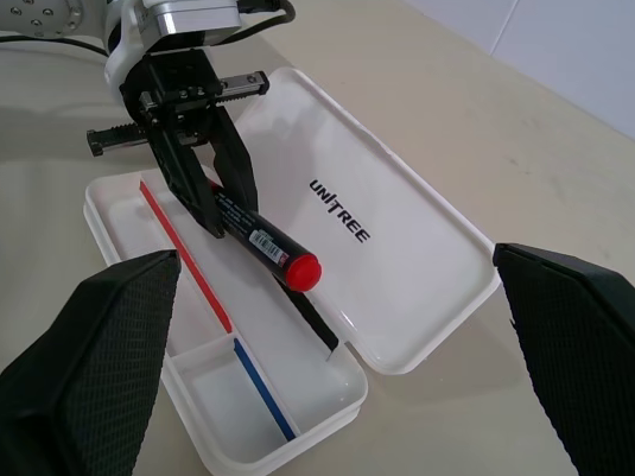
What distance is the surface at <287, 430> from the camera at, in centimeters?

Around 23.1 centimeters.

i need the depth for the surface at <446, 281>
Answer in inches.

Around 10.1 inches.

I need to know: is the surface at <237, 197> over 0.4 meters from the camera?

No.

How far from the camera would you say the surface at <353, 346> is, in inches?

Around 10.9 inches.

